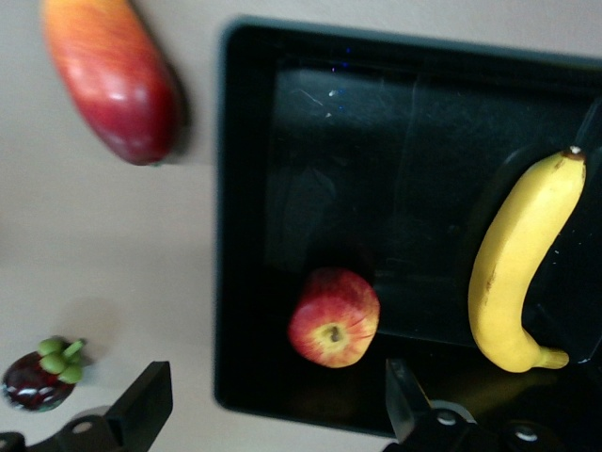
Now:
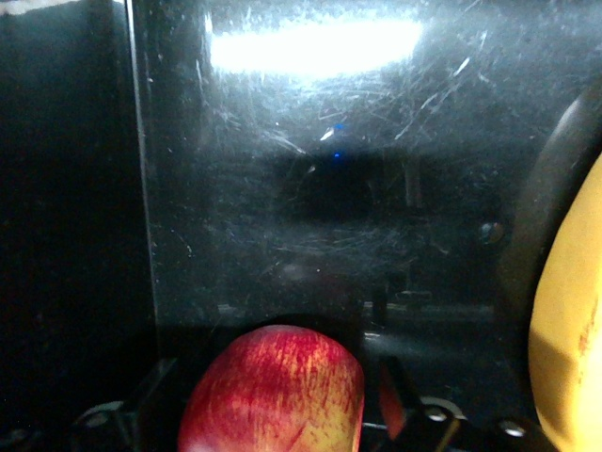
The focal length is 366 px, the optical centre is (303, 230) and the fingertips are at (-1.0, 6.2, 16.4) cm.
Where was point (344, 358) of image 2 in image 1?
[375, 295]
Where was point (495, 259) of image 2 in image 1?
[456, 242]
